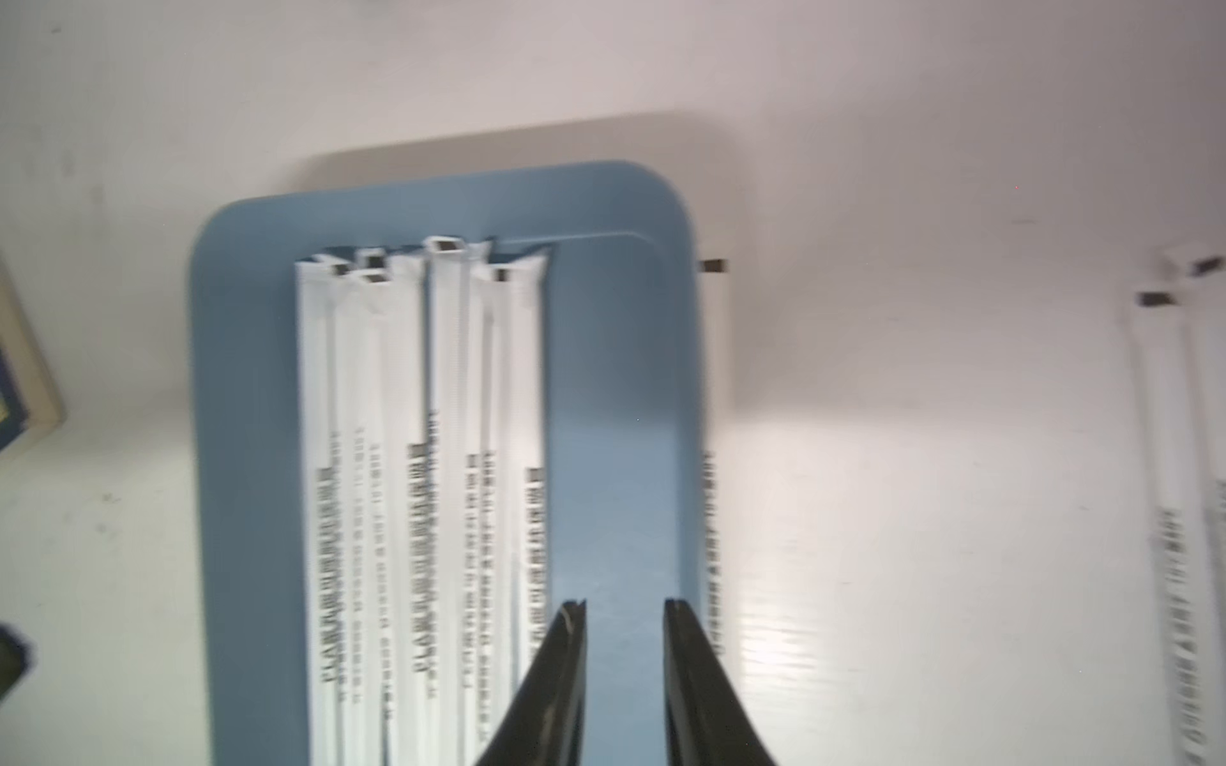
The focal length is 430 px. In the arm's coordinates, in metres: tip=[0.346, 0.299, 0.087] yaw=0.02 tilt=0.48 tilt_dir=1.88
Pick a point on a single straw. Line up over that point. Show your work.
Single straw: pixel (712, 530)
Spot straight below the gripper: (642, 519)
Offset right in the image ≈ 0.027 m
Offset up in the image ≈ -0.004 m
Image right, in the arm's axes = (cos(yaw), sin(yaw)) = (cos(0.02), sin(0.02)) = (1.000, 0.020)
Image up, in the arm's axes = (-sin(yaw), cos(yaw)) = (-0.020, 1.000)
Move = offset right × image right + offset up × image up = 0.027 × (1.000, 0.020) + (-0.004) × (-0.020, 1.000) = (0.027, -0.003) m
Target = tip + move = (0.346, 0.299) + (0.027, -0.003) = (0.373, 0.296) m
Distance to move = √(0.027² + (-0.003)²) = 0.027 m
Lined up before the move (within 0.02 m)? 0.027 ≥ 0.02, so no
